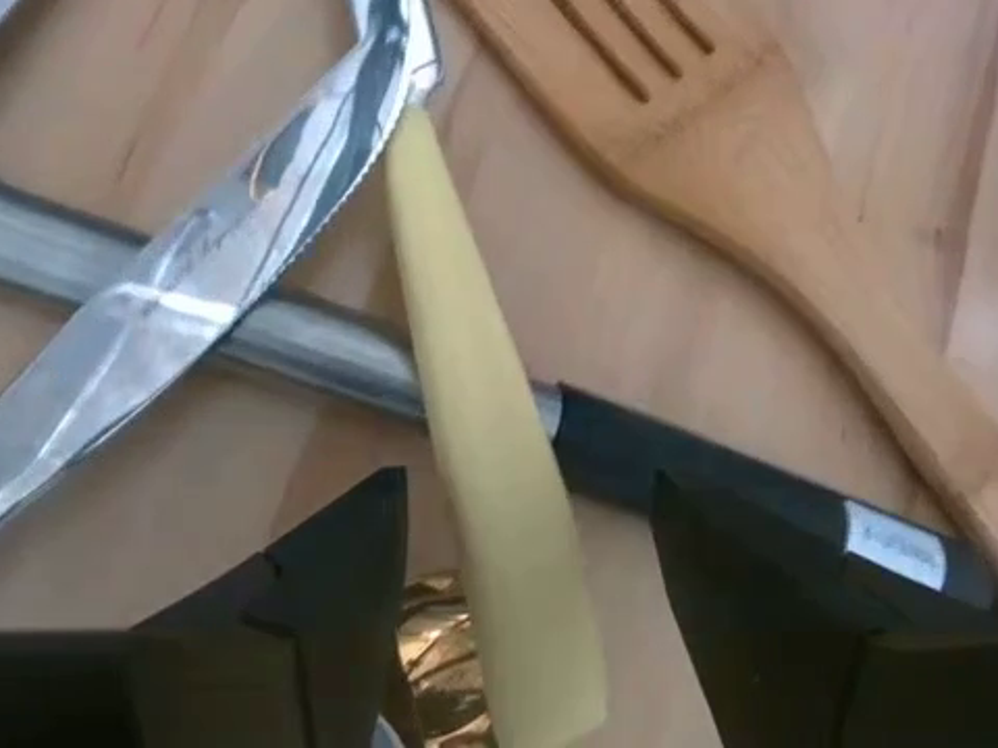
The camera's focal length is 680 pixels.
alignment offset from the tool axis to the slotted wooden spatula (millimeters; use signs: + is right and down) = (68, -29)
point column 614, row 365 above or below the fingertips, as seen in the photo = above
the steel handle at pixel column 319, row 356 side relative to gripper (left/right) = left
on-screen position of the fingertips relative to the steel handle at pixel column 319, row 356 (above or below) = below
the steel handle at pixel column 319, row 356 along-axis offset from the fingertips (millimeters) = 15
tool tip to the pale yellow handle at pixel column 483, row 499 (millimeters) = 10
